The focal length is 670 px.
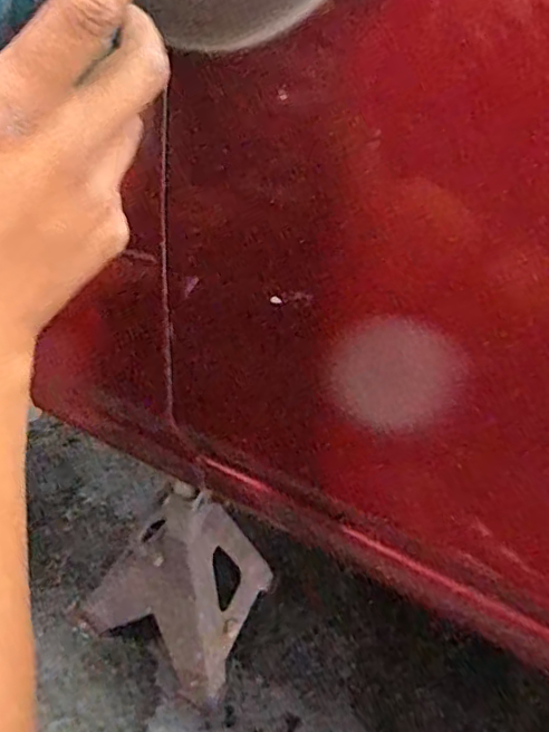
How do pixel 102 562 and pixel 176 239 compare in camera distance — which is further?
pixel 102 562

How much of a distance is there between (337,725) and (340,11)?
734 mm

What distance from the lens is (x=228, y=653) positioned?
81.7 centimetres

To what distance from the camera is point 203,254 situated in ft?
1.607

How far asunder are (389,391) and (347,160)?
160mm

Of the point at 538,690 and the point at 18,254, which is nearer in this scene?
the point at 18,254

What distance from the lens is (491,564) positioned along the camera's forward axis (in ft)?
1.448

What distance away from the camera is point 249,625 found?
875 millimetres

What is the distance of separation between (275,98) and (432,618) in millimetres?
690

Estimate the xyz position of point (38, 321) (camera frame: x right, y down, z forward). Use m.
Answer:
(-0.092, -0.017, 0.252)

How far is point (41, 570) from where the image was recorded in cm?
84.2

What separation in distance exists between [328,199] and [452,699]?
631 mm

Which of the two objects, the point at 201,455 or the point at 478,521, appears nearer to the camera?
the point at 478,521

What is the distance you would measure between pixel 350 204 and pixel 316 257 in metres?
0.045

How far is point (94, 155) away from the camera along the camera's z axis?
0.758 feet

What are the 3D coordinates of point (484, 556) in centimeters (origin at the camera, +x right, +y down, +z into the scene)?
(12.1, 11.0, 44.1)

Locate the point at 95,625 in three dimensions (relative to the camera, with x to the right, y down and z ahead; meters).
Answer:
(-0.210, 0.295, 0.796)

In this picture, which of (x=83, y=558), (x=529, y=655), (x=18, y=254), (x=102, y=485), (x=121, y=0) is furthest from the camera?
(x=102, y=485)

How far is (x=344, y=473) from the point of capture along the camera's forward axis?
0.487 m

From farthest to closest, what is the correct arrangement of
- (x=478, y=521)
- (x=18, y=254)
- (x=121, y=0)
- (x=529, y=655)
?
(x=529, y=655), (x=478, y=521), (x=18, y=254), (x=121, y=0)

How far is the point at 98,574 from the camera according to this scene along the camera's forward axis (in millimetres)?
871

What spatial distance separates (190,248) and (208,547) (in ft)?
1.404

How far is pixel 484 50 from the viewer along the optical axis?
15.65 inches
